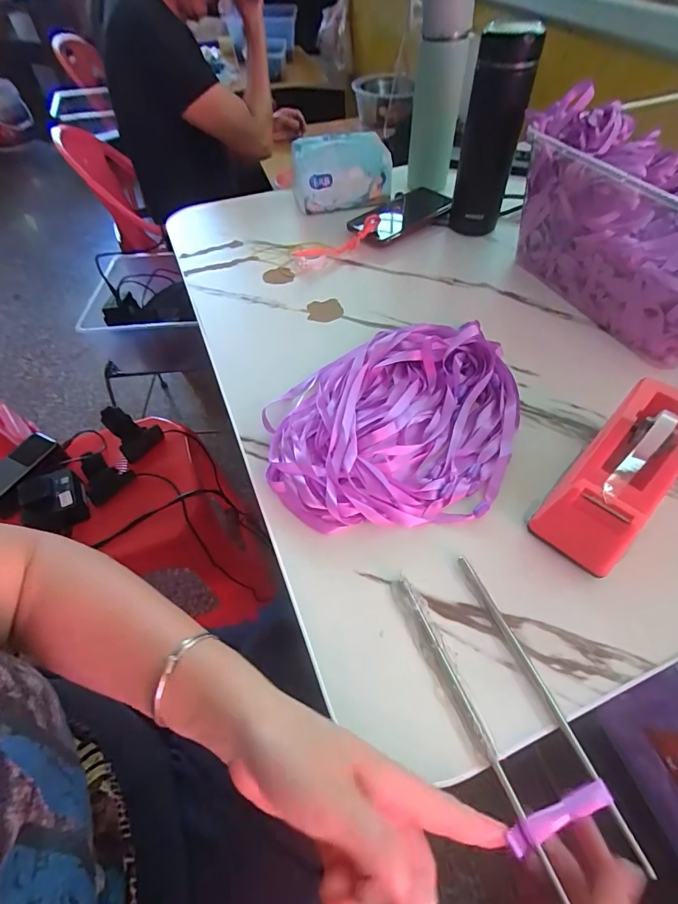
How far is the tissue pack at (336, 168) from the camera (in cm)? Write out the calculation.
Endpoints: (291, 171), (392, 171)
Actual span ≈ 15.4 cm
Span in pixels = 392 - 291 = 101 px
Focal length ≈ 420 px
Distance from the camera = focal length * actual span / span in pixels = 420 * 15.4 / 101 = 64.0 cm
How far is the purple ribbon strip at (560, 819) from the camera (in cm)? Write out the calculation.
Endpoints: (509, 847), (607, 789)
Actual span ≈ 6.2 cm
Span in pixels = sqrt((607 - 509)^2 + (847 - 789)^2) = 114 px
Distance from the camera = focal length * actual span / span in pixels = 420 * 6.2 / 114 = 22.8 cm
